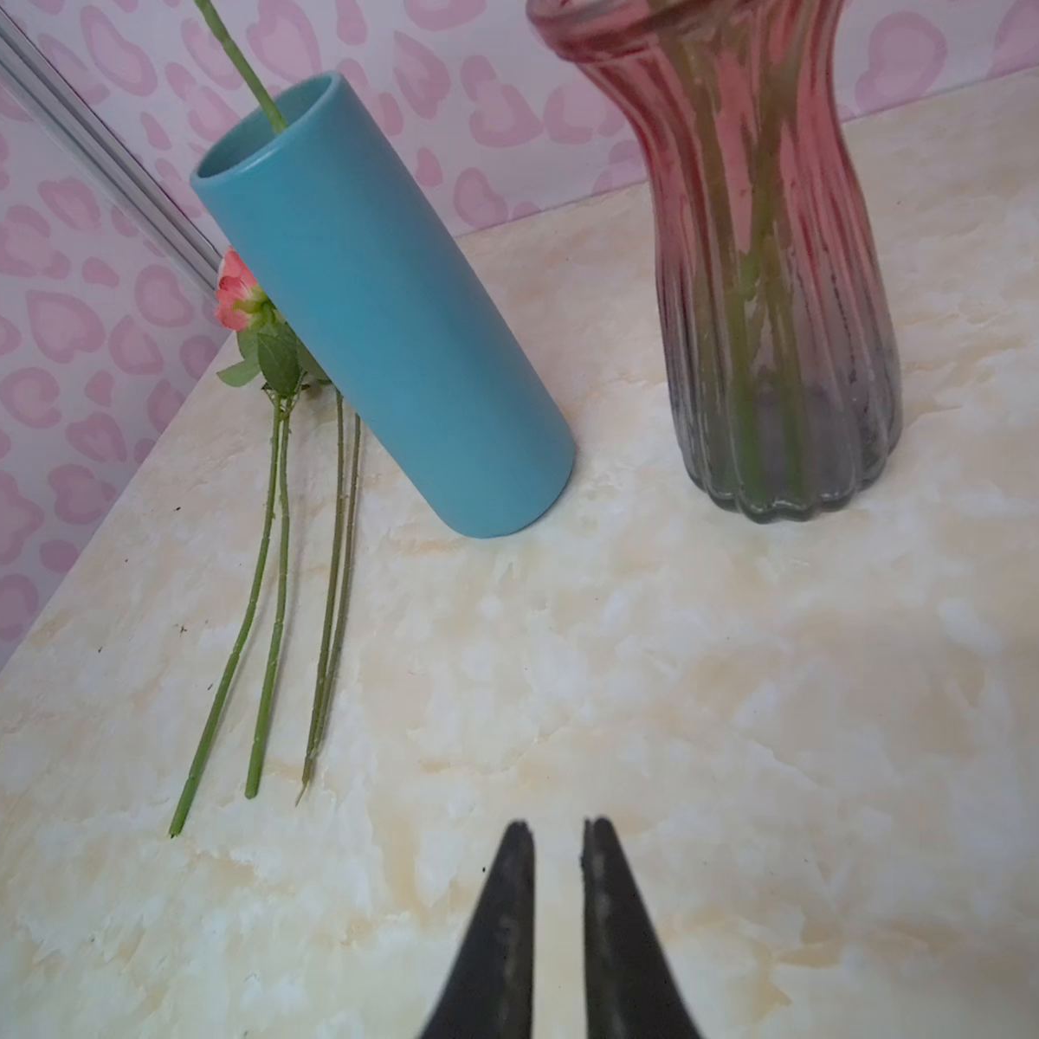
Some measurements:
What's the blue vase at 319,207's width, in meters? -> ~0.080m
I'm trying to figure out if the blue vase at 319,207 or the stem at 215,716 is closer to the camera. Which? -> The blue vase
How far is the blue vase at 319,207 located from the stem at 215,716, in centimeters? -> ~30.9cm
